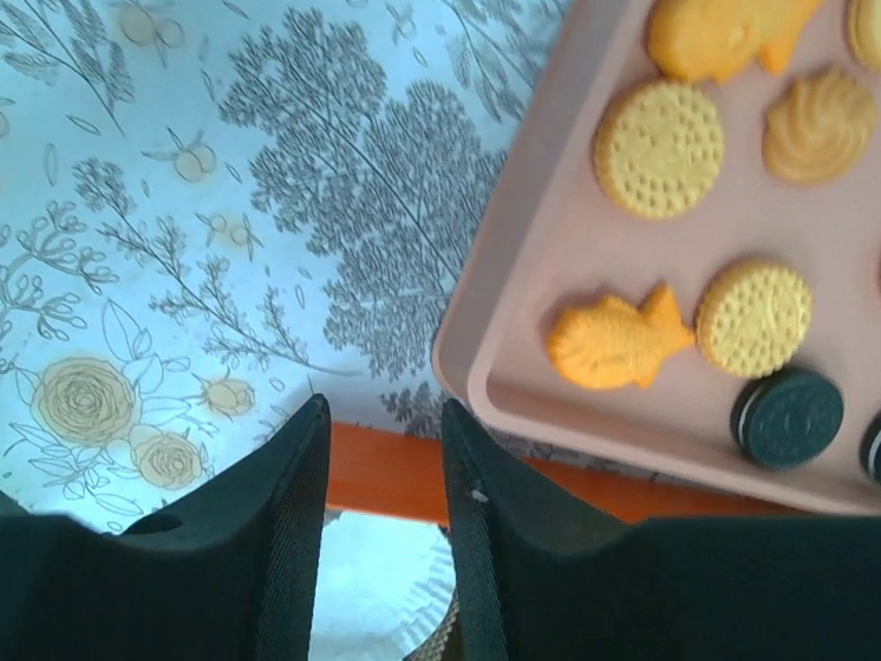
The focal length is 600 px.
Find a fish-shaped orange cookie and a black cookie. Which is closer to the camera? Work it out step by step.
Fish-shaped orange cookie: at (611, 338), depth ≈ 22.2 cm
Black cookie: at (787, 412), depth ≈ 25.1 cm
Depths: 22.2 < 25.1
Closer: fish-shaped orange cookie
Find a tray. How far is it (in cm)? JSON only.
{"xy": [563, 248], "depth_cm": 22.6}
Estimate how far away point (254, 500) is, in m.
0.084
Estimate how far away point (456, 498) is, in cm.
11.6
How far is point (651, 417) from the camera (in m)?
0.254
